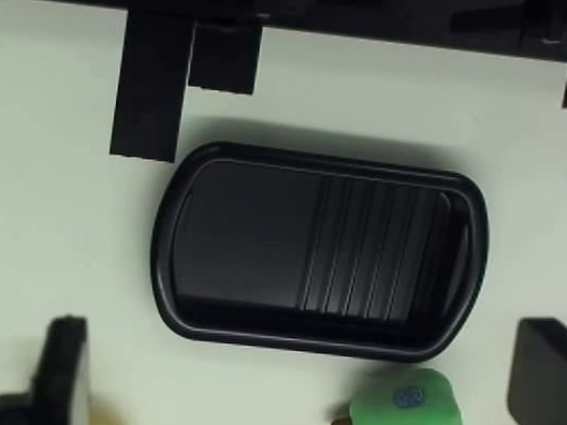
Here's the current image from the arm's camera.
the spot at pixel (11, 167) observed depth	57 cm
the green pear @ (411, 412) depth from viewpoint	63 cm
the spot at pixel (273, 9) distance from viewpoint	55 cm
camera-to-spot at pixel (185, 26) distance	59 cm
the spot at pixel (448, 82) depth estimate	64 cm
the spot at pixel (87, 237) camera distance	60 cm
